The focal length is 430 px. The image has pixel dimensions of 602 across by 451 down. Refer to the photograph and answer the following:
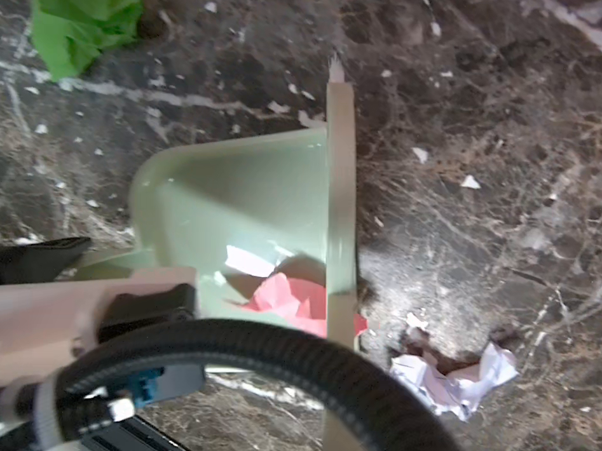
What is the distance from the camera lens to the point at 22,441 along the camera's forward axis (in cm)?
12.0

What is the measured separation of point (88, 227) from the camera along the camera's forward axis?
1.002 feet

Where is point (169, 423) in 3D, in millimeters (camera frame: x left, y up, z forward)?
(96, -139, 325)

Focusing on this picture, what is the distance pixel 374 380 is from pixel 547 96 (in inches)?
6.94

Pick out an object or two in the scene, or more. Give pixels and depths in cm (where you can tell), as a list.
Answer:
- brush [340, 172]
- green scrap [81, 10]: 23.4 cm

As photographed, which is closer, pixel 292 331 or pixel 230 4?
pixel 292 331

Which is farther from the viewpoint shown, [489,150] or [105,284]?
[489,150]

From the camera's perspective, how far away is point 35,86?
291mm

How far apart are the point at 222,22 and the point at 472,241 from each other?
6.75 inches

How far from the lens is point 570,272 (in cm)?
20.2

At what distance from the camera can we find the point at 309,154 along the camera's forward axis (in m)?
0.231

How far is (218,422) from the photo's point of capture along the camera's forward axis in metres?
0.307

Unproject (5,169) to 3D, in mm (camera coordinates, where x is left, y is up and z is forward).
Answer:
(205, 36, 318)

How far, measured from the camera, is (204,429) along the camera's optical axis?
0.314 m

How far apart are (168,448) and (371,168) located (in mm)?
256

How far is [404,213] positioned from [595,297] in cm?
10.1

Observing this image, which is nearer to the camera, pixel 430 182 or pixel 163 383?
pixel 163 383

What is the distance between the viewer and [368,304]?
24.5 cm
